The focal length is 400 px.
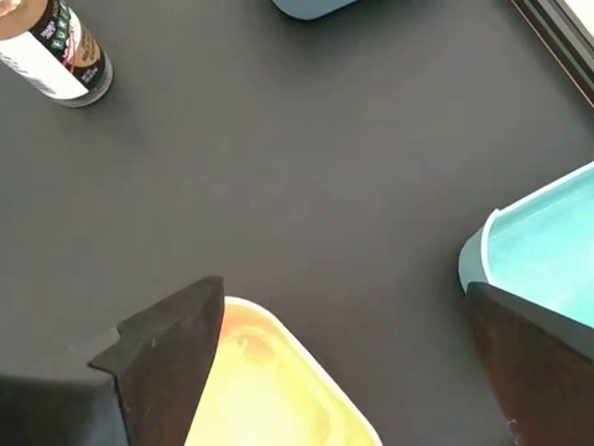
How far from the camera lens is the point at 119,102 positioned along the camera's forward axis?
33.4 centimetres

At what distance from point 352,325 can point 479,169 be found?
160 mm

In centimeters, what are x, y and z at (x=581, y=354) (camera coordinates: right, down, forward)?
(4.8, 2.2, 6.6)

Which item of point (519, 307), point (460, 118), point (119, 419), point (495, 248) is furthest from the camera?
point (460, 118)

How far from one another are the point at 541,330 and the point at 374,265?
0.23 metres

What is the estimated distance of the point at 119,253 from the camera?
0.31 meters

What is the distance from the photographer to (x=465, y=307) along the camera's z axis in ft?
0.96

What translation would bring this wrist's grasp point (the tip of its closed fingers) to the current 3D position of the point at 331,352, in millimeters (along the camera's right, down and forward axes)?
(11, 75, 181)

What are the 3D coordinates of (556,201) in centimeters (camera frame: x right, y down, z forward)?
(20.0, -1.7, 30.1)

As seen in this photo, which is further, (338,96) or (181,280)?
(338,96)

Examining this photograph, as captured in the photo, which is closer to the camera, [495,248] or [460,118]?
[495,248]

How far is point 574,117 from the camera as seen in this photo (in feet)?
1.06

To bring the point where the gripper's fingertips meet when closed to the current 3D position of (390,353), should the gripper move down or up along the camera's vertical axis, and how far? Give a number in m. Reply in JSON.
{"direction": "down", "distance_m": 0.076}

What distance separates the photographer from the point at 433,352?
288 millimetres

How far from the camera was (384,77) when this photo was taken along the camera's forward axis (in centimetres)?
33.4

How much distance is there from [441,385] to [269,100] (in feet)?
0.84

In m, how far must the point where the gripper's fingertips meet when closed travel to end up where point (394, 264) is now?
0.20

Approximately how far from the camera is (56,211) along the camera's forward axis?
0.32 metres

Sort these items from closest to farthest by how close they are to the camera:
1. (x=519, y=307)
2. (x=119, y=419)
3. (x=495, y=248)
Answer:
(x=119, y=419) → (x=519, y=307) → (x=495, y=248)

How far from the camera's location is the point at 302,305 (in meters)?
0.30

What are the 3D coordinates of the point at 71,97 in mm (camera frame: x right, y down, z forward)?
(-173, -96, 312)

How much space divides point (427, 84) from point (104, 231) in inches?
11.24

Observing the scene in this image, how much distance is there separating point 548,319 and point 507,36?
34.4 cm

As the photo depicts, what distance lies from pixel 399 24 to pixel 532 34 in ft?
0.38

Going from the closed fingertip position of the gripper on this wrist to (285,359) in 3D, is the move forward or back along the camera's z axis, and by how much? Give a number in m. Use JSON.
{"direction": "forward", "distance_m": 0.175}

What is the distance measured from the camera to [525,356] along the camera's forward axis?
80 mm

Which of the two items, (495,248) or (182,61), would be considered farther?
(182,61)
